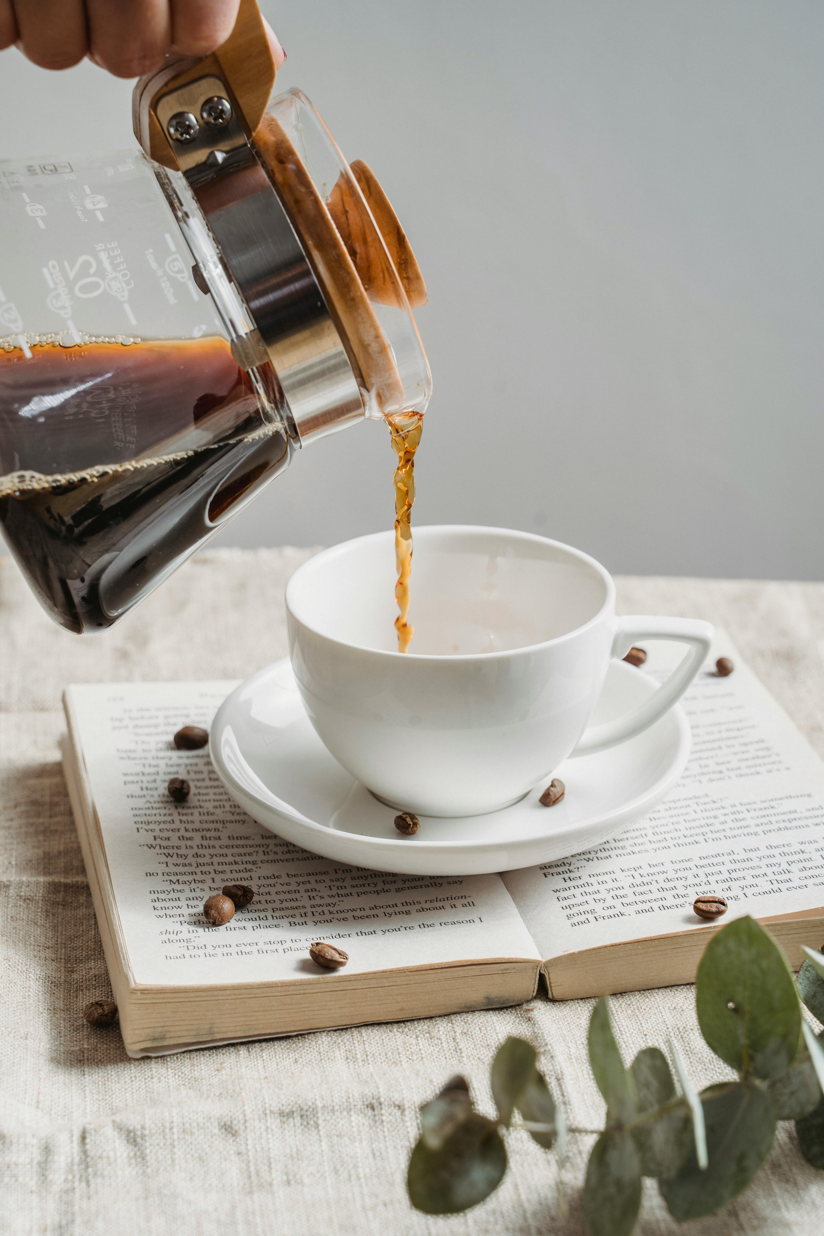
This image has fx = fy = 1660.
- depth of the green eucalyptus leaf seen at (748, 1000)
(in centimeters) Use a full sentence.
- From where the picture was taken, the green eucalyptus leaf seen at (748, 1000) is about 40.3 centimeters away.
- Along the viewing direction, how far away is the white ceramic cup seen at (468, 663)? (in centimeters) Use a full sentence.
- The white ceramic cup seen at (468, 663) appears at a camera distance of 48.1 centimeters.
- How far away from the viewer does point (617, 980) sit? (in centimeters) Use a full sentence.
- The distance from the camera to point (617, 980) is 48.2 centimeters.
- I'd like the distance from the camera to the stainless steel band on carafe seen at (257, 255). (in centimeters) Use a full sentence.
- The range from the camera to the stainless steel band on carafe seen at (257, 255) is 42.9 centimeters.
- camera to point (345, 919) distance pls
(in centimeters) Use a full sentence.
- The picture puts point (345, 919) at a depth of 49.1 centimeters.
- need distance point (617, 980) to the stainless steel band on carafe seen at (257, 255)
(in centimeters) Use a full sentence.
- In the real scene, point (617, 980) and the stainless steel band on carafe seen at (257, 255) are separated by 22.8 centimeters, point to point.
